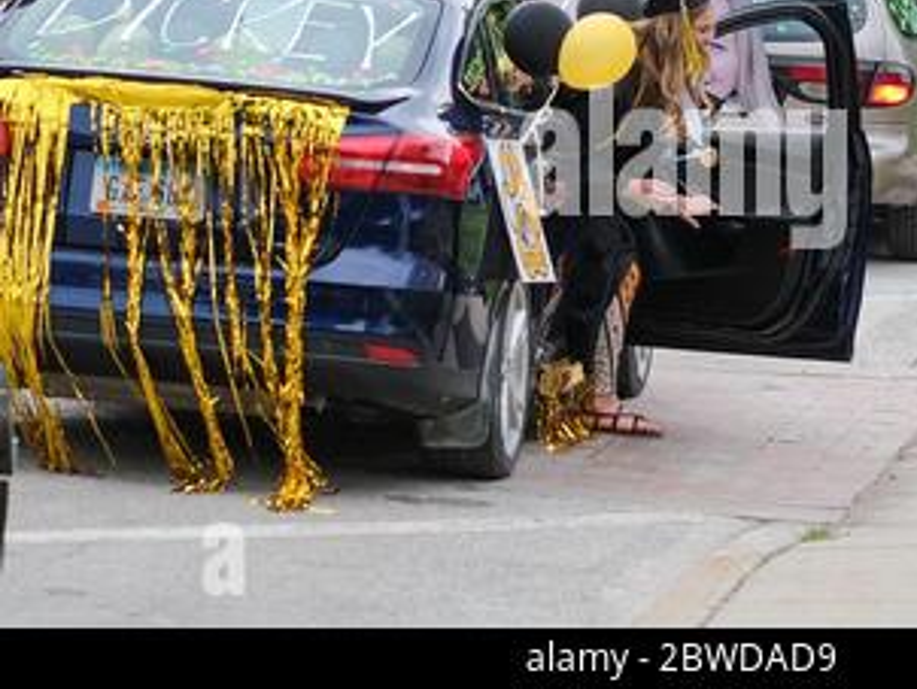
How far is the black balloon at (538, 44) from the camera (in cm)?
1011.7
